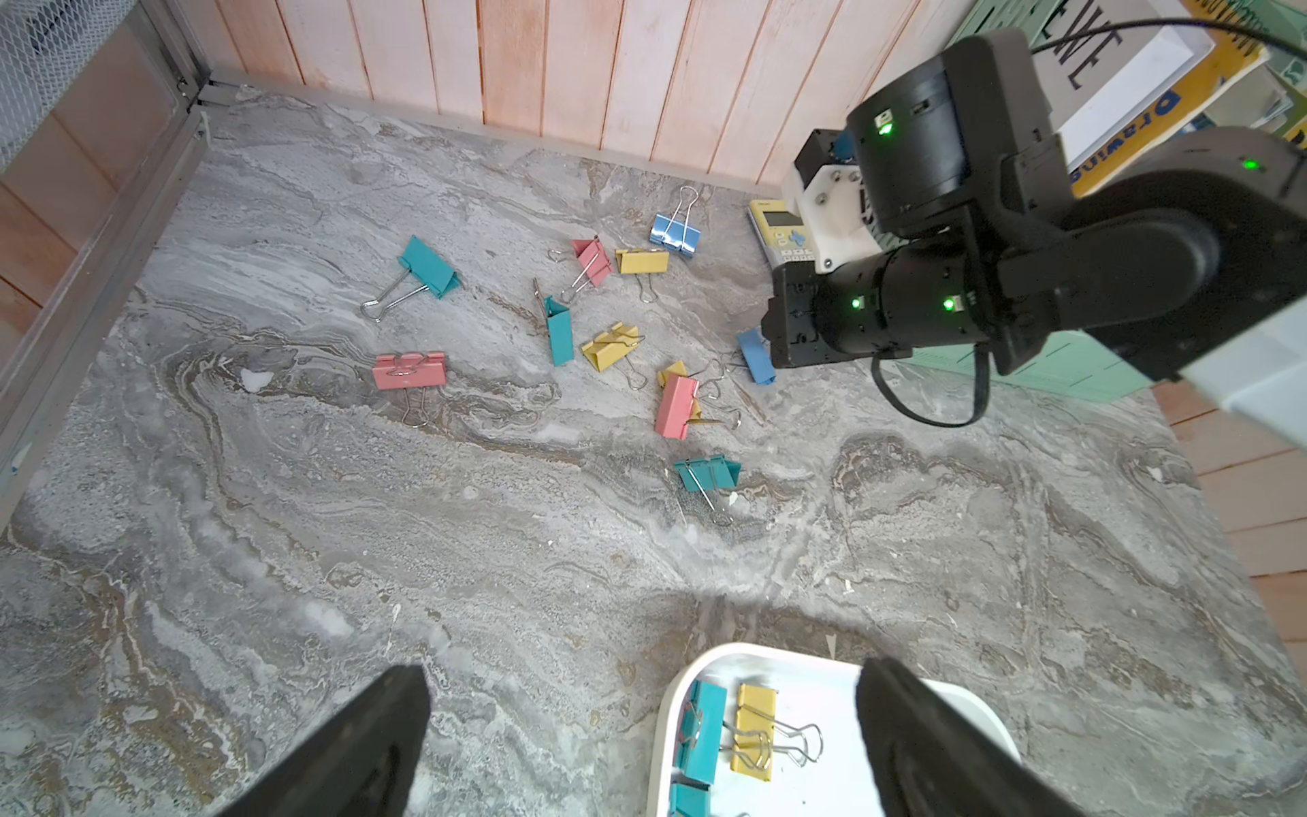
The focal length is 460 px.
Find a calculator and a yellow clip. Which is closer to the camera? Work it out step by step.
Calculator: pixel (783, 233), depth ≈ 51.9 cm
Yellow clip: pixel (610, 347), depth ≈ 40.6 cm
Depths: 40.6 < 51.9
Answer: yellow clip
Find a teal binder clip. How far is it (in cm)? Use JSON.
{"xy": [424, 265], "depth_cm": 40.5}
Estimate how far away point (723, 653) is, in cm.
27.9
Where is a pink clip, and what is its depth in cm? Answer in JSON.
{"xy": [415, 370], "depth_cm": 35.7}
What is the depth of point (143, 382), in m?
0.326
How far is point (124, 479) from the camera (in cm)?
30.0
